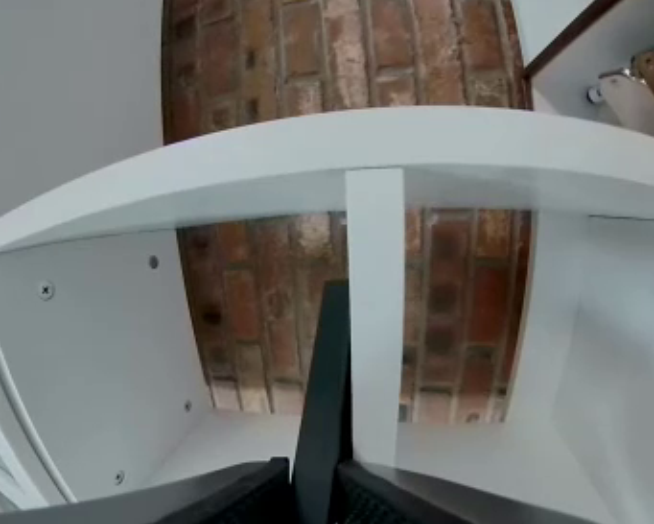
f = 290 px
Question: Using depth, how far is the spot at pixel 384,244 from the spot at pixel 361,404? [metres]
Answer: I get 0.049 m.

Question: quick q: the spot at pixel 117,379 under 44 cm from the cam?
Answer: yes

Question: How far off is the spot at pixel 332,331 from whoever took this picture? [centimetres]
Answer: Estimated at 13.0 cm.

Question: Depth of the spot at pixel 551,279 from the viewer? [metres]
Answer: 0.275 m.

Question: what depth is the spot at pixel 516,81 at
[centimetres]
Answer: Estimated at 32.4 cm.

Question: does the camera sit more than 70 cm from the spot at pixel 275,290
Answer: no

